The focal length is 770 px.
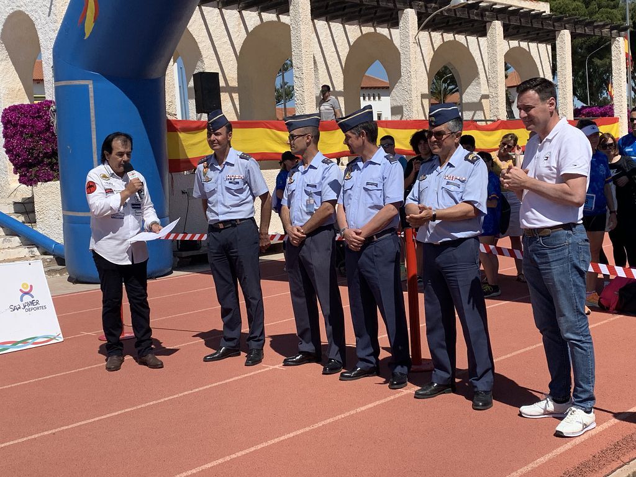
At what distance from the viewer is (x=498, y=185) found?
9328 mm

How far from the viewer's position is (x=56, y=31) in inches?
555

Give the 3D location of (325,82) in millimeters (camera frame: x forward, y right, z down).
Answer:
(23375, 234, -4716)

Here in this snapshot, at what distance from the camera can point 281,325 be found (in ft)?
27.8

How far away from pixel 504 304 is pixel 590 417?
4264mm

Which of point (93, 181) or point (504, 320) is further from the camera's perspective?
point (504, 320)

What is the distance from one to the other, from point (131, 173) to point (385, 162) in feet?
7.86

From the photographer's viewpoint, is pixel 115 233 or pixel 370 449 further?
pixel 115 233

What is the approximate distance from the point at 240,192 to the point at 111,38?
16.4 ft

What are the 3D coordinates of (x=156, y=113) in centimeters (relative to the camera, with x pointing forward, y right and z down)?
(1190, -249, -191)

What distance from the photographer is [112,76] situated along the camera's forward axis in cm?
1135

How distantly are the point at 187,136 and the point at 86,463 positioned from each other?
9.29m

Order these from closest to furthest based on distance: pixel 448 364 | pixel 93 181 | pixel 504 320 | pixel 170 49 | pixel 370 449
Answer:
pixel 370 449 < pixel 448 364 < pixel 93 181 < pixel 504 320 < pixel 170 49

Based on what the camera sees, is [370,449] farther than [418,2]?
No

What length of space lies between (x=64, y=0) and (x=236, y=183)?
8.96 m

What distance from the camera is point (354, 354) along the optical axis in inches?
276

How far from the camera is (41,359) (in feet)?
25.0

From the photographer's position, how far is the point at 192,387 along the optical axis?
6.25 meters

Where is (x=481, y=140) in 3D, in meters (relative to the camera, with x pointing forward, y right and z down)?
(17.52, 3.70, -2.23)

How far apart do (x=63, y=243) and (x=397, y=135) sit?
6.75m

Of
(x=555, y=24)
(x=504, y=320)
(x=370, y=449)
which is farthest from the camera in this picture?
(x=555, y=24)

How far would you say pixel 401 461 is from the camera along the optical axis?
4430 mm

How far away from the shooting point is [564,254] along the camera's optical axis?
15.1ft
